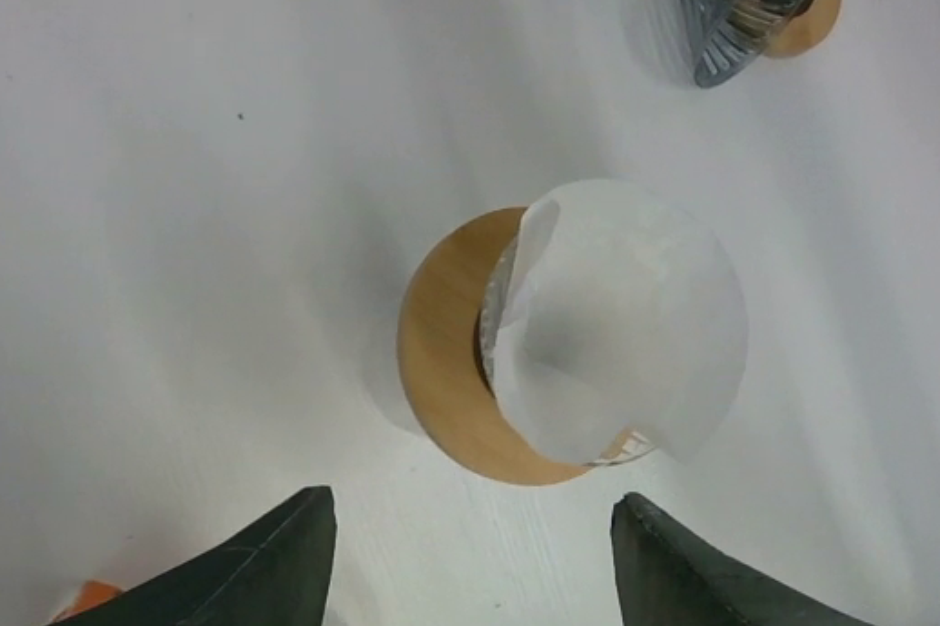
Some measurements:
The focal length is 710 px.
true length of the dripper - 13.3 centimeters
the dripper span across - 9.1 centimeters
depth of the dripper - 29.2 centimeters
